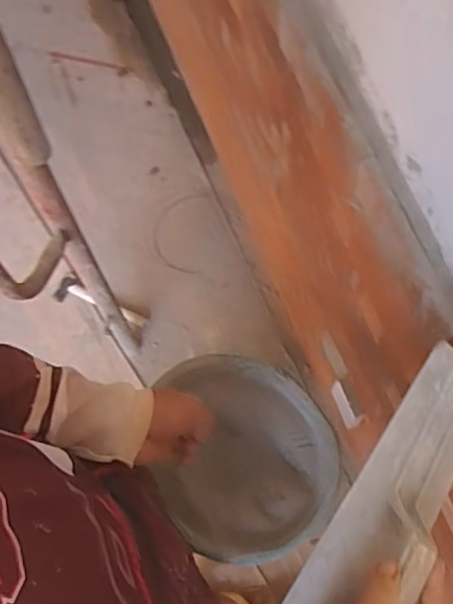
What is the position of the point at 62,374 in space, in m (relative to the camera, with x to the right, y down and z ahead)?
(-0.135, 0.065, 0.505)

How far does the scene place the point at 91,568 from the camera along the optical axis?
1.185 feet

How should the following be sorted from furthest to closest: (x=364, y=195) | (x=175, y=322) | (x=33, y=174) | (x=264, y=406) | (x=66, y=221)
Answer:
(x=175, y=322), (x=66, y=221), (x=33, y=174), (x=264, y=406), (x=364, y=195)

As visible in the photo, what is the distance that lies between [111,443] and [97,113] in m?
1.491

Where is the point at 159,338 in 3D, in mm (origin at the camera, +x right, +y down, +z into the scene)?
(-168, 108, 1562)

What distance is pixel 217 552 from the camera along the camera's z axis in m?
0.705

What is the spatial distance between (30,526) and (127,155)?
1573mm

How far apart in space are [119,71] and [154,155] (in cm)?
28.4

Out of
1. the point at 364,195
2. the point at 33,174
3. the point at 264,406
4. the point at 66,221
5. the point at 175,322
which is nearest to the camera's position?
the point at 364,195

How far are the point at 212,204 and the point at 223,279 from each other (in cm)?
23.0

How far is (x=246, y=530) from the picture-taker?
28.53 inches

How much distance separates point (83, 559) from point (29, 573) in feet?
0.204

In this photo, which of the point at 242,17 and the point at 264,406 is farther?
the point at 242,17

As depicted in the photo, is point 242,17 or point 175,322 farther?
point 175,322

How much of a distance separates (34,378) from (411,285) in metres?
0.402

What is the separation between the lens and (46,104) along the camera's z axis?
6.081 feet

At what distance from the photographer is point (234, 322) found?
1.553 metres

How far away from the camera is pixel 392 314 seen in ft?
2.472

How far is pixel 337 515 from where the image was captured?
1.470 ft

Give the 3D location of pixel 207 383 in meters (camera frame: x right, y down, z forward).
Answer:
(-0.024, 0.117, 0.807)

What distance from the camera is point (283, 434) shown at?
79.4cm

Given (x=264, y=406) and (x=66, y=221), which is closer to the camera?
(x=264, y=406)

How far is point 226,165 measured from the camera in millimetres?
1731
